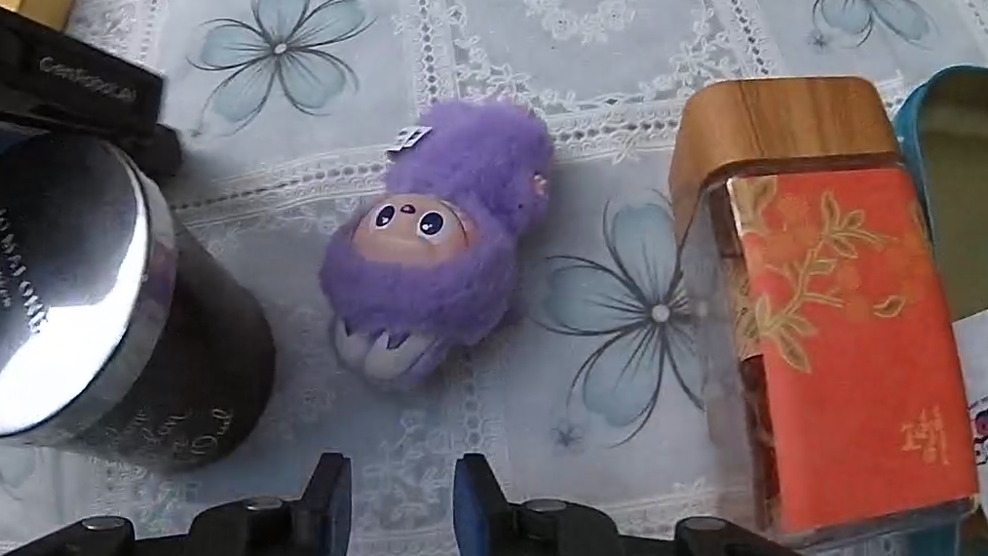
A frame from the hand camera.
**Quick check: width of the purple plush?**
0.047 m

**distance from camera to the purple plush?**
0.197 m

